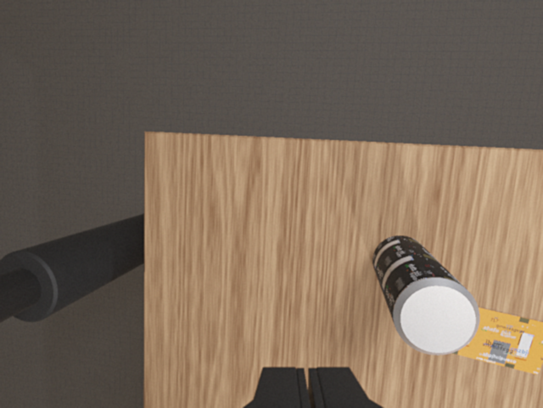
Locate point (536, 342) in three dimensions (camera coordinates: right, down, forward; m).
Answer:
(0.260, 0.135, 0.338)

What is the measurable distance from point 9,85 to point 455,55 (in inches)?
59.14

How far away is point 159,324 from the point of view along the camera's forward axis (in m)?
0.411

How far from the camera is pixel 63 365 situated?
4.513ft

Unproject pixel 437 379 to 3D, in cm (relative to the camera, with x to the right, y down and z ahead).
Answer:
(17.4, 18.4, 36.1)

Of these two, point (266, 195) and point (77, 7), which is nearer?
point (266, 195)

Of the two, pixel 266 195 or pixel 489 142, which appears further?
pixel 489 142

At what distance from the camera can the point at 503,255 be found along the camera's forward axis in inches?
13.16

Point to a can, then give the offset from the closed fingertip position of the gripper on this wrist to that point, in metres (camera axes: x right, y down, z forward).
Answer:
[424, 297], offset (0.088, 0.005, 0.120)

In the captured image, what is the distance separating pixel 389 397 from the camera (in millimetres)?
373

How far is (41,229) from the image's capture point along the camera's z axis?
1.311m

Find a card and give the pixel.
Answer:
[506,342]

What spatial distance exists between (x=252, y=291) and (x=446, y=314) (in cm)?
21.4

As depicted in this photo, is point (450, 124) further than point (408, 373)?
Yes

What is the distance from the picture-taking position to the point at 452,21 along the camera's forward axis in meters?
0.979

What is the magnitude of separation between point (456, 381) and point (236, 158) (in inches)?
12.85

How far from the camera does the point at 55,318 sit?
4.436 ft

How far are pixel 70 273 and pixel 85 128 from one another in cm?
95.8

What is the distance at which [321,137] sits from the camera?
1.084 meters
